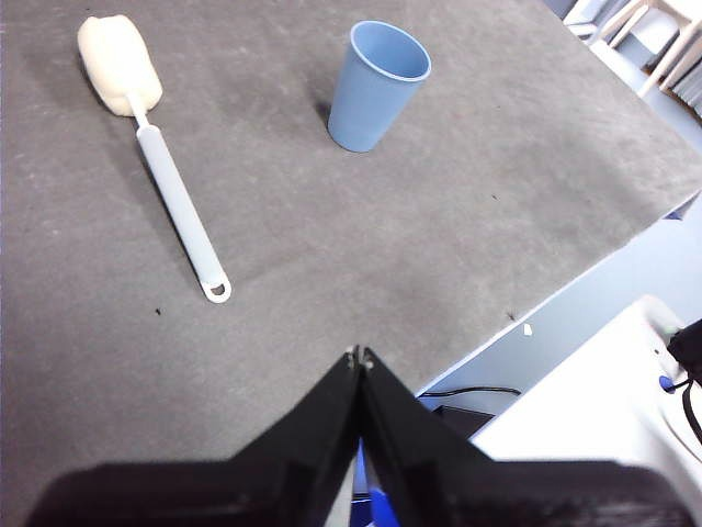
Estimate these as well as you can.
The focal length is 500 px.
Is the cup's pixel column index in the image lower than the handle's?

no

As the camera sees it, are both 'the gripper isn't left of the handle' and 'the handle isn't right of the gripper' true?

yes

A scan reads the image's pixels row by row starting from the bottom. Which does it reach first, the cup or the handle?

the handle

